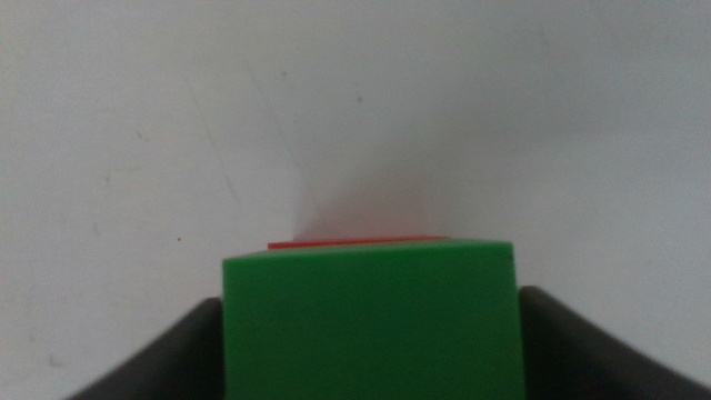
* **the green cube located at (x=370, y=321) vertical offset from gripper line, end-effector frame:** up: 2.2 centimeters
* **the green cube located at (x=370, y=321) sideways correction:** left: 0.3 centimeters
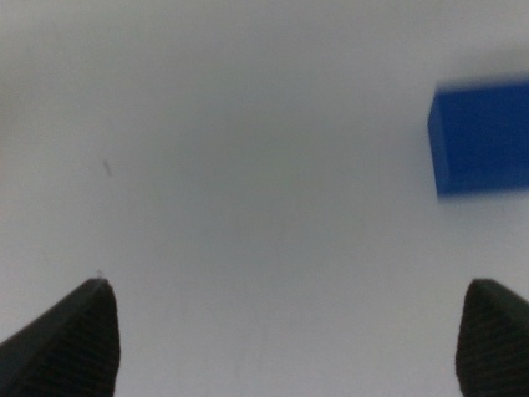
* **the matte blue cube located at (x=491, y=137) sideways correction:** right: 11.1 centimeters
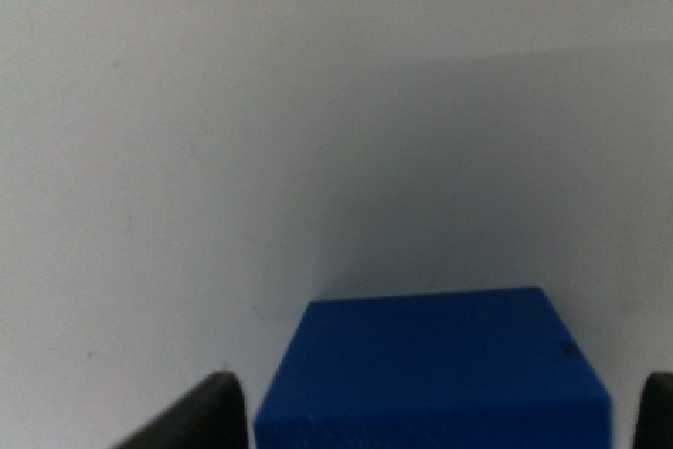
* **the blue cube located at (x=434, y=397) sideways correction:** left: 0.1 centimeters
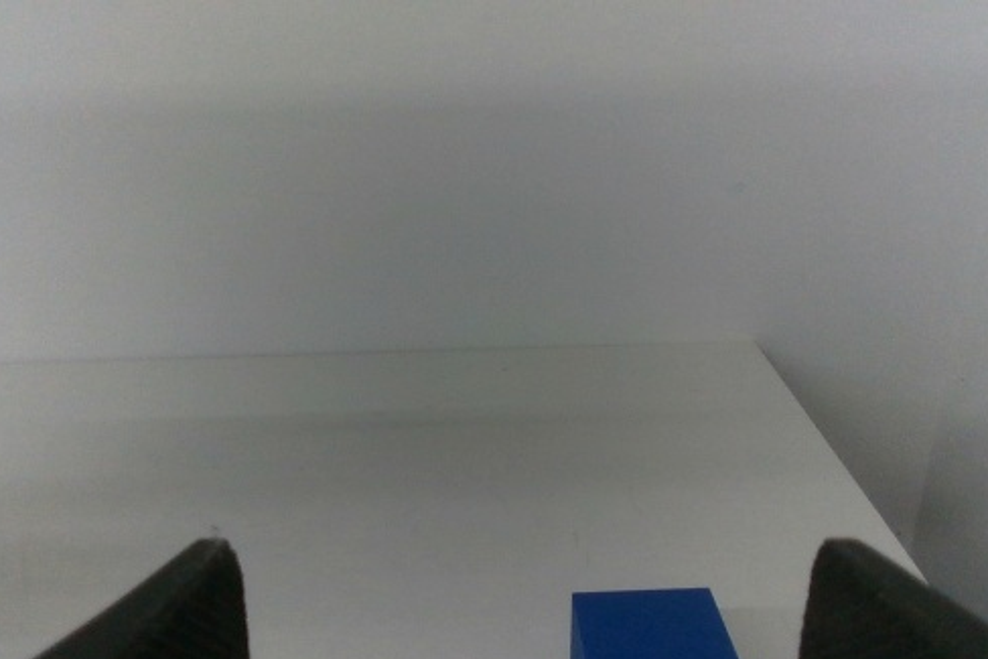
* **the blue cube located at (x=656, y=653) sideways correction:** right: 5.5 centimeters
